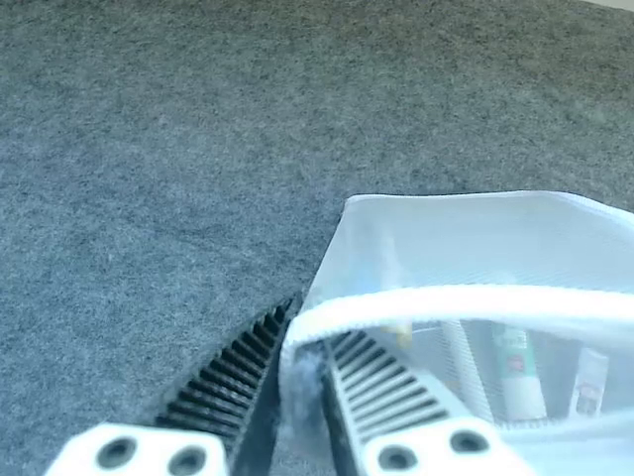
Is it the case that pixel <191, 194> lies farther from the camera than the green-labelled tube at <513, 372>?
yes

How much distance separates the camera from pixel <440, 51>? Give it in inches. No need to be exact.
15 in

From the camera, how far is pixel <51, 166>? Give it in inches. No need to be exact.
13 in

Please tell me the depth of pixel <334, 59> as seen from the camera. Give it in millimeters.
375 mm

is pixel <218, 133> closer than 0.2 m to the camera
no

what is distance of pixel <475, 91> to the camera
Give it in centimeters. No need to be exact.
36 cm

